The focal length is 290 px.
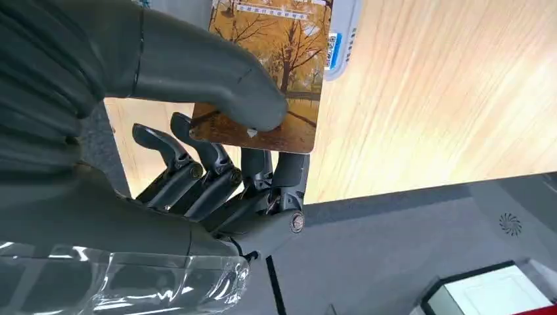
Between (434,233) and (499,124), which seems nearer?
(499,124)

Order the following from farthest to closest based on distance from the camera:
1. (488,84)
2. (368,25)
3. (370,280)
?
(370,280) > (488,84) > (368,25)

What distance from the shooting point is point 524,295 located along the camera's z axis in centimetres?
282.0

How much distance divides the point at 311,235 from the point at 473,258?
2039 millimetres

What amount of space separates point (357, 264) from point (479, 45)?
86.81 inches

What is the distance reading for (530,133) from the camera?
333mm

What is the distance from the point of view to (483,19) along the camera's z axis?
218 millimetres

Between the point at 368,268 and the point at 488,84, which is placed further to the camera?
the point at 368,268

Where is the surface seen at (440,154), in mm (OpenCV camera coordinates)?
(178, -6, 312)

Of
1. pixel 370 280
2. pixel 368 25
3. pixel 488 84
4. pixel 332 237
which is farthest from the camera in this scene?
pixel 370 280

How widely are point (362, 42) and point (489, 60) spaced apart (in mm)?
130

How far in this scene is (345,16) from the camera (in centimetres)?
18.8

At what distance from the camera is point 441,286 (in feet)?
9.381

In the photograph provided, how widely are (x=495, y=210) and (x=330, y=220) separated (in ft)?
2.691

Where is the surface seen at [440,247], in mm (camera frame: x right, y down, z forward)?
(1358, 735, 2372)

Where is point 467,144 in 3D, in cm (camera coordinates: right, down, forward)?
(21.0, -1.7, 31.4)

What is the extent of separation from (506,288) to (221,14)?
3.843 meters

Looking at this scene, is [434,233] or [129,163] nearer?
[129,163]

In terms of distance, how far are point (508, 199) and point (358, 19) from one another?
1286 mm

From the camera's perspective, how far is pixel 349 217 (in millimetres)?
1749

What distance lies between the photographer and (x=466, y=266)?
2847mm

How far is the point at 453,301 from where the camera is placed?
2.743 m

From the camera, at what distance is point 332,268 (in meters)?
2.118
